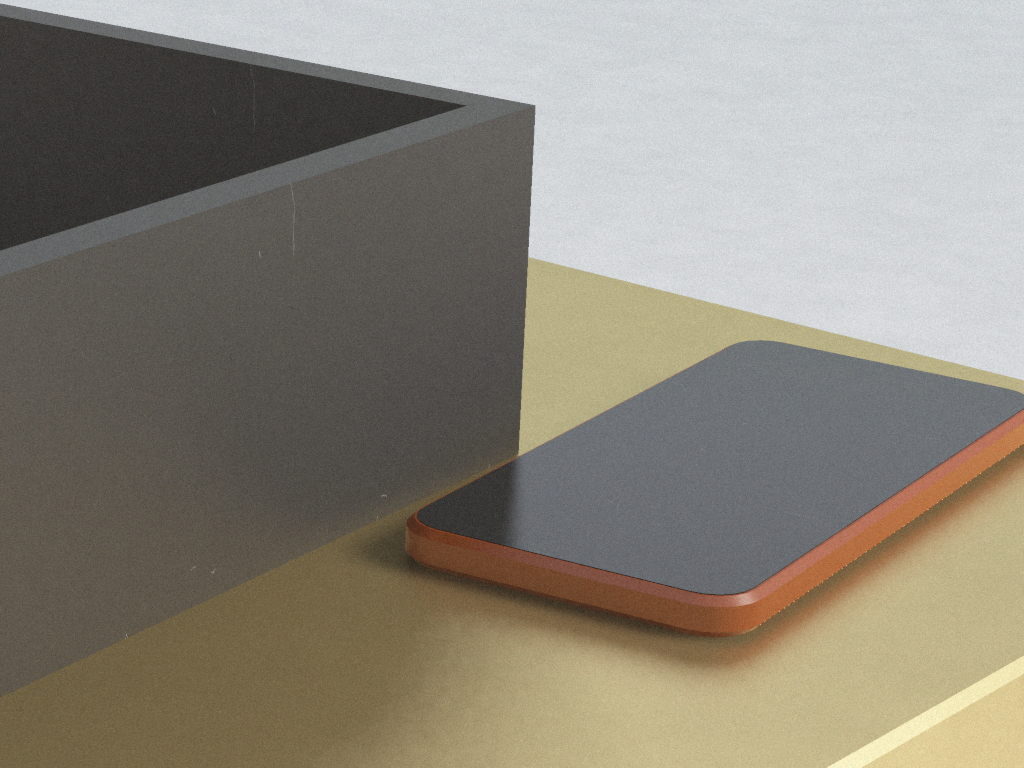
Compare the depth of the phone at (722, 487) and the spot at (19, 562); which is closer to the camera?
spot at (19, 562)

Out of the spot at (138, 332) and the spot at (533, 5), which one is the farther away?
spot at (533, 5)

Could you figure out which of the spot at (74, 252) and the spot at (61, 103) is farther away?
spot at (61, 103)

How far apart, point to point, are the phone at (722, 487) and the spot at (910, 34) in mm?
4240

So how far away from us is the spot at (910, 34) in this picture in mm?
4864

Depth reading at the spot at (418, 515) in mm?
663

